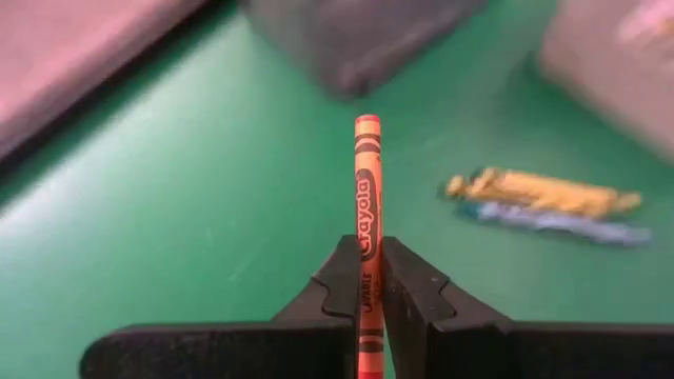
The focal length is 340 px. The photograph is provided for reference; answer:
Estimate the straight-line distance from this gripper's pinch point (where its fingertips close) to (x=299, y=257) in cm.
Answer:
8.1

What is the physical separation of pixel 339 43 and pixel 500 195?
0.136 meters

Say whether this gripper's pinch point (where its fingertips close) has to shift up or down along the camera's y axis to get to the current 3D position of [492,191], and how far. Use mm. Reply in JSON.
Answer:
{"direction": "up", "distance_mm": 20}

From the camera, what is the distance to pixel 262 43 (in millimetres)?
235

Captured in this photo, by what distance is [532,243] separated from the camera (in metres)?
0.177

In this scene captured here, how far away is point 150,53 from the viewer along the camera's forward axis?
236 mm

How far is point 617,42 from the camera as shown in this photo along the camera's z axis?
6.41 inches

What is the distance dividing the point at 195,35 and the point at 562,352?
273mm

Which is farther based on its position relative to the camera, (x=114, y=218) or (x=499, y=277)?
(x=114, y=218)

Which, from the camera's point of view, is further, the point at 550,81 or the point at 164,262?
the point at 550,81

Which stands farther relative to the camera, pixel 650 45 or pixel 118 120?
pixel 118 120

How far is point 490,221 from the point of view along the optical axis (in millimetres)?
182

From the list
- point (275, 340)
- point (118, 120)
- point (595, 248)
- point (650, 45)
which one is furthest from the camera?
point (118, 120)

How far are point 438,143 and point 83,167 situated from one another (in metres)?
0.217

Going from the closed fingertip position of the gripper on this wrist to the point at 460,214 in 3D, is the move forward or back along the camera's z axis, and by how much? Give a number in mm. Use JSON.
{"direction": "forward", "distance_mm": 75}

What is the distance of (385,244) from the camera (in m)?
0.097

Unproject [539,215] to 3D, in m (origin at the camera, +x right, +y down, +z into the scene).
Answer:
(0.103, 0.012, 0.175)

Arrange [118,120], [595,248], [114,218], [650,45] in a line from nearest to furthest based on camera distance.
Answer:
[650,45] < [595,248] < [114,218] < [118,120]

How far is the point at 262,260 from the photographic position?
0.183 metres

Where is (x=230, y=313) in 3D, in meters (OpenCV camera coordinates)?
(-0.056, 0.062, 0.174)

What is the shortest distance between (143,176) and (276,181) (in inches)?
3.22

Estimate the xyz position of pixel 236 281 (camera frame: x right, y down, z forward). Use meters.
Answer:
(-0.055, 0.047, 0.180)

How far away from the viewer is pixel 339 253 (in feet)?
0.298

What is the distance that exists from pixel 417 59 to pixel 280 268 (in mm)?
157

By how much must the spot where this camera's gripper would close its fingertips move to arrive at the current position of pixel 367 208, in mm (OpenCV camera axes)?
(-2, -14, -7)

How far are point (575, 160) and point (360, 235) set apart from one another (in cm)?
15.8

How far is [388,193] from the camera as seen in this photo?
0.628ft
